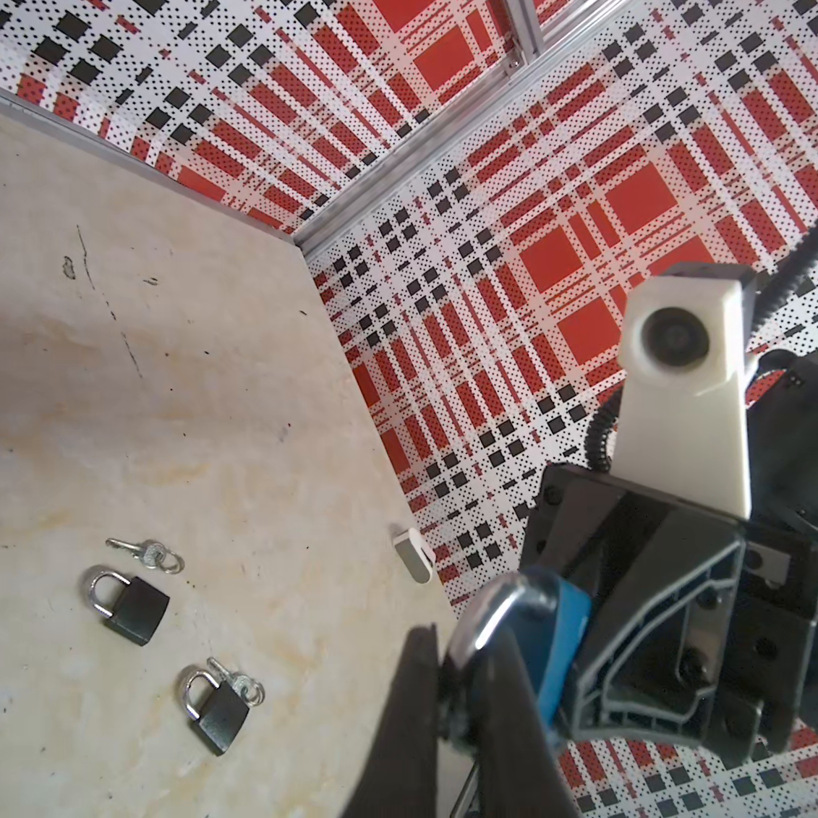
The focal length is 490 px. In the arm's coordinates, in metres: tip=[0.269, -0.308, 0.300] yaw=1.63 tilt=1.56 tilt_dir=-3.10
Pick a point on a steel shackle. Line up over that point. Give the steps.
Steel shackle: at (494, 610)
Spot straight below the gripper: (455, 661)
Gap right in the image: about -0.007 m (measured in the arm's xy plane; from this camera angle, the point appears right of the landing spot)
Gap up in the image: about -0.001 m
Image right, in the arm's axes = (cos(yaw), sin(yaw)) = (cos(1.63), sin(1.63)) = (-0.059, 0.998)
Image up, in the arm's axes = (-sin(yaw), cos(yaw)) = (-0.998, -0.059)
Move = gap right * image right + gap up * image up = -0.007 * (-0.059, 0.998) + (-0.001) * (-0.998, -0.059) = (0.001, -0.007) m
Goal = tip + move = (0.269, -0.308) + (0.001, -0.007) = (0.270, -0.315) m
Length of the move = sqrt(0.001^2 + (-0.007)^2) = 0.007 m
Lined up to begin with (within 0.02 m)? 0.007 < 0.02, so yes
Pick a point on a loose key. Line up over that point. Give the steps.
Loose key: at (145, 551)
Spot straight below the gripper: (455, 661)
Gap right in the image: about 0.014 m (measured in the arm's xy plane; from this camera angle, the point appears left of the landing spot)
Gap up in the image: about 0.199 m
Image right, in the arm's axes = (cos(yaw), sin(yaw)) = (cos(1.63), sin(1.63)) = (-0.059, 0.998)
Image up, in the arm's axes = (-sin(yaw), cos(yaw)) = (-0.998, -0.059)
Move = gap right * image right + gap up * image up = 0.014 * (-0.059, 0.998) + 0.199 * (-0.998, -0.059) = (-0.199, 0.002) m
Goal = tip + move = (0.269, -0.308) + (-0.199, 0.002) = (0.070, -0.306) m
Length of the move = sqrt((-0.199)^2 + 0.002^2) = 0.199 m
Lined up to begin with (within 0.02 m)? 0.199 >= 0.02, so no
